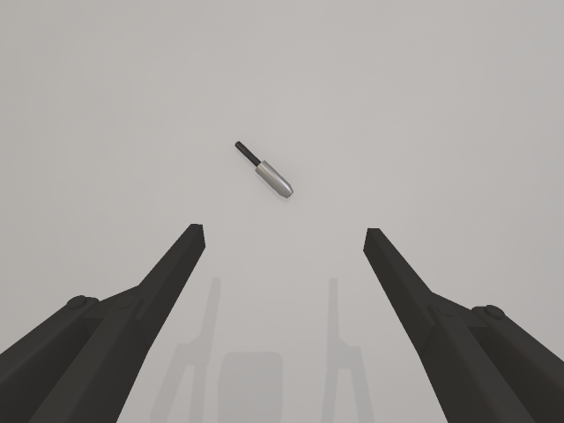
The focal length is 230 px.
Straight-line distance, the surface at (553, 263) to the plug at (267, 173): 25.7 cm.
The distance between the camera and the plug at (267, 173) comes out to 20.3 cm.
Measured point to point, the surface at (394, 192) and the surface at (372, 145) are 4.6 cm apart.
The range from the camera to the surface at (546, 123) is 20.2 cm.
The surface at (330, 226) lies at a distance from the surface at (546, 123) of about 20.5 cm.
